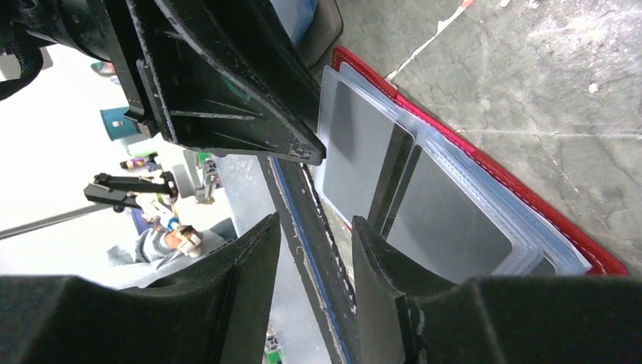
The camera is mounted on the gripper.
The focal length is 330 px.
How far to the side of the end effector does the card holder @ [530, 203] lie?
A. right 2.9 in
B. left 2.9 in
A
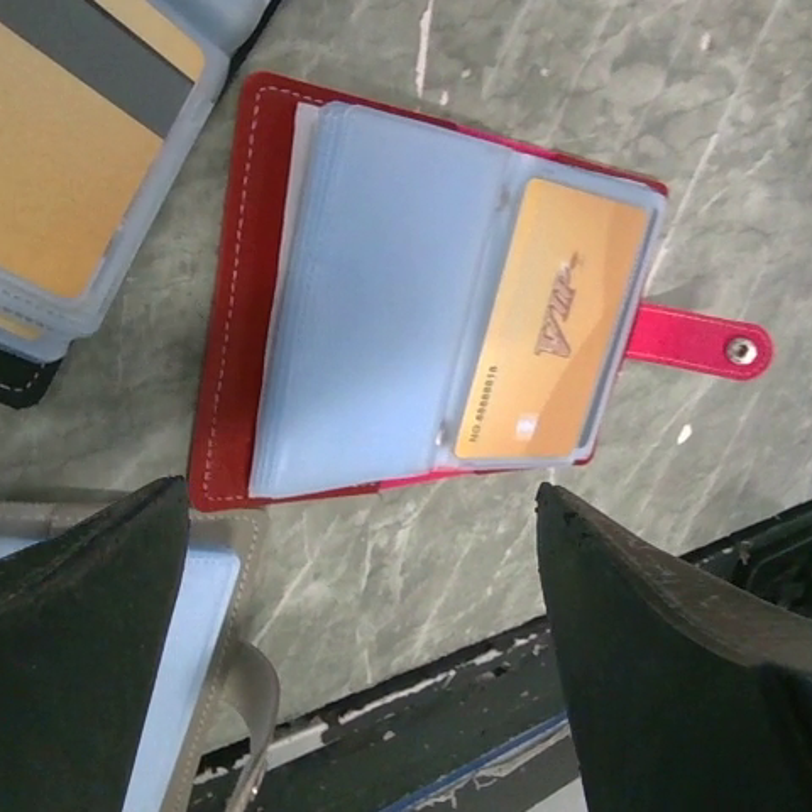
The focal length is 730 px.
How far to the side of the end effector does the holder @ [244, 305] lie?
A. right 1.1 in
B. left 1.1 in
B
